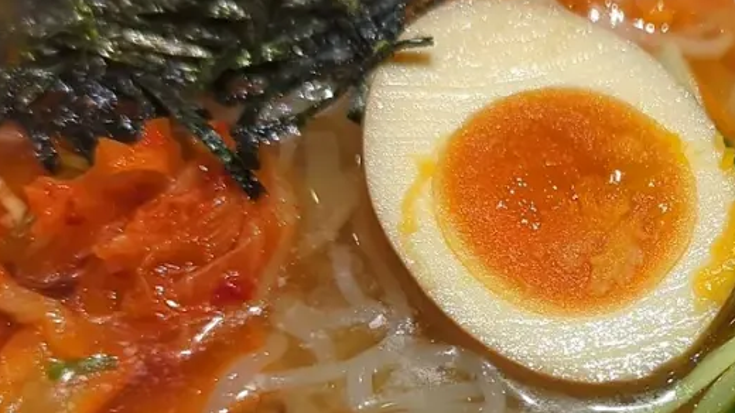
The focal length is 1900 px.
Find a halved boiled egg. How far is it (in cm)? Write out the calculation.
Position in the image: (554, 188)
Endpoints: (406, 36), (700, 337)
Size in pixels = √((700 - 406)² + (337 - 36)²) = 421 px
True size ≈ 5.6 cm
Depth = focal length · true size / size in pixels = 1900 · 5.6 / 421 = 25.3 cm
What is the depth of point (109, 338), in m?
0.240
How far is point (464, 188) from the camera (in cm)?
25.3
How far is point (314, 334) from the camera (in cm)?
25.0
